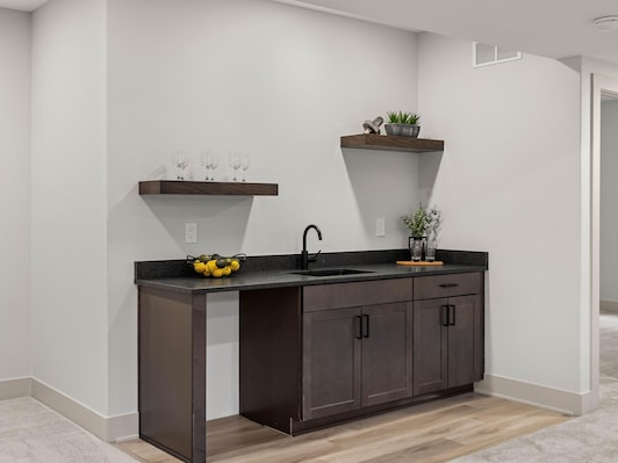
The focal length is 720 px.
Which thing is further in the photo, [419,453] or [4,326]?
[4,326]

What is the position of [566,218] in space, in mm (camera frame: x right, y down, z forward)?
(1610, -80, 4543)

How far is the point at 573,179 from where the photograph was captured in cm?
450

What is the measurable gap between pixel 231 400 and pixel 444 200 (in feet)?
6.99

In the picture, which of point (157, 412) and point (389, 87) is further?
point (389, 87)

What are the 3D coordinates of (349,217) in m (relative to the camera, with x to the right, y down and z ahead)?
(0.28, -0.10, 4.97)

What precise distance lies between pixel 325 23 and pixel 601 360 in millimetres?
3638

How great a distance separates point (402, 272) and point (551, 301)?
0.99m

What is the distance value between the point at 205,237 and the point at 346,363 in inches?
43.6

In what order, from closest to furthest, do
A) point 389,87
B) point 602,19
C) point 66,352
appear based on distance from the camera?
point 602,19 < point 66,352 < point 389,87

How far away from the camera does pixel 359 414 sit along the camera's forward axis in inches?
171

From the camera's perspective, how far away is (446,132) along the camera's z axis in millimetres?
5235

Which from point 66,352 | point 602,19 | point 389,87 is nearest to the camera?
point 602,19

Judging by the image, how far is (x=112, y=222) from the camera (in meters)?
3.88

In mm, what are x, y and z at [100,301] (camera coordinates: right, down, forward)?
(-1149, 384, 3916)

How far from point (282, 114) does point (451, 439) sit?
7.23 feet

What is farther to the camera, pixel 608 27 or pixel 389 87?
pixel 389 87

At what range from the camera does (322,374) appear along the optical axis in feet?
13.2

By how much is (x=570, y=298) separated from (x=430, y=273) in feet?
2.89

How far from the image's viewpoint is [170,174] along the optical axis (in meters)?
4.10

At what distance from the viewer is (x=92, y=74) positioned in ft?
13.1

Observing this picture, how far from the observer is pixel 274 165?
4.54 meters

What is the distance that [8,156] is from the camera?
4.71 meters
